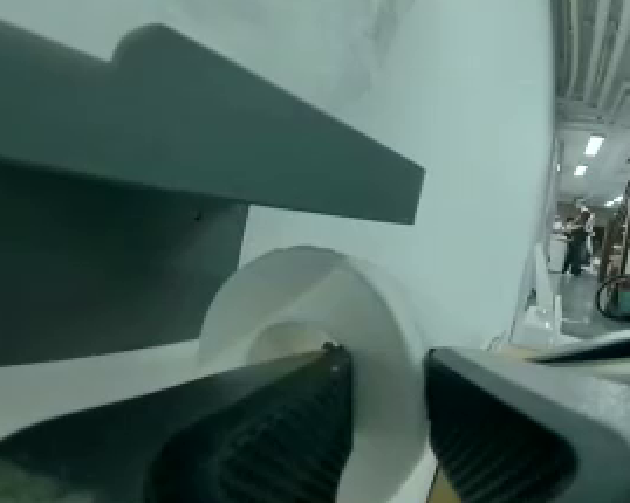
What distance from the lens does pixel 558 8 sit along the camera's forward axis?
4.988ft

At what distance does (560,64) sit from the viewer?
2.198 m

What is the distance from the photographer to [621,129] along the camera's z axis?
117.93 inches

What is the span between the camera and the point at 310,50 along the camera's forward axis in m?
0.173

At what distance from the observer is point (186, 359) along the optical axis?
0.580 feet

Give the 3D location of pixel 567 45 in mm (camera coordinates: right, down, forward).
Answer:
(1800, -1409, 1834)

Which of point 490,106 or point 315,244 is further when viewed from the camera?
point 490,106

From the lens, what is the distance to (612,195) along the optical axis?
381.4cm

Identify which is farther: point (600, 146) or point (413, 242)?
point (600, 146)

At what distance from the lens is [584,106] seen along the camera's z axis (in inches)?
106.12

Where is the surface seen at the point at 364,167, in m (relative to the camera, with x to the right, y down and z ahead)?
(0.012, -0.021, 0.086)

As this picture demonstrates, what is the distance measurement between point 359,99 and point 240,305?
164 mm

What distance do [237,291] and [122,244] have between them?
0.165 feet

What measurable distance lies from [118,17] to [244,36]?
0.191 ft

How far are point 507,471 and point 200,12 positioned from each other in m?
0.180

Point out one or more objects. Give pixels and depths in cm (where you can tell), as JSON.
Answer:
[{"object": "holder shelf", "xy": [85, 90]}, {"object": "roll", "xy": [300, 307], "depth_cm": 11.7}]

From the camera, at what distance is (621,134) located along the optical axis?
3.066 m

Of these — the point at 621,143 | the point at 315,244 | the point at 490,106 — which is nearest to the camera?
the point at 315,244
